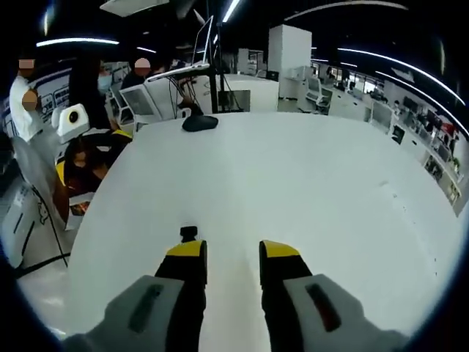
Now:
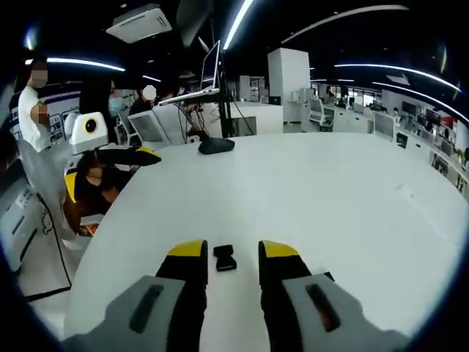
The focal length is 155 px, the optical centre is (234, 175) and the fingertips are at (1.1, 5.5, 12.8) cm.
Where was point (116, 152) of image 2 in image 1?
[97, 136]
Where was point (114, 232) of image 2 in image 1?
[103, 219]
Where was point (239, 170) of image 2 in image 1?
[225, 152]
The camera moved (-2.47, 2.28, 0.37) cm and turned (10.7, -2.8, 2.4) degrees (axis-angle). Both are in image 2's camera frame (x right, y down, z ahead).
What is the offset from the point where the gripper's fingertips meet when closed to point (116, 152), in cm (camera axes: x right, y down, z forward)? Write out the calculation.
Match in image 1: (97, 136)
Lens distortion: too large to triangulate
Estimated depth ≈ 21.5 cm
Right of the camera ≈ -20.9 cm
Down from the camera ≈ -4.0 cm
Offset = (right, down, depth) − fingertips = (-20.9, -4.0, 21.5) − (1.1, 5.5, 12.8) = (-22.0, -9.5, 8.7) cm
Between the fingers? no
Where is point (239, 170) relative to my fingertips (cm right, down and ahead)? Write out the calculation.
Match in image 1: (225, 152)
Lens distortion: too large to triangulate
Estimated depth ≈ 31.8 cm
Right of the camera = (x − centre x) × depth ÷ focal length = (239 − 234) × 31.8 ÷ 155 = 1.0 cm
Down from the camera = (y − centre y) × depth ÷ focal length = (170 − 175) × 31.8 ÷ 155 = -1.0 cm
Offset = (right, down, depth) − fingertips = (1.0, -1.0, 31.8) − (1.1, 5.5, 12.8) = (-0.1, -6.5, 19.0) cm
Between the fingers? no
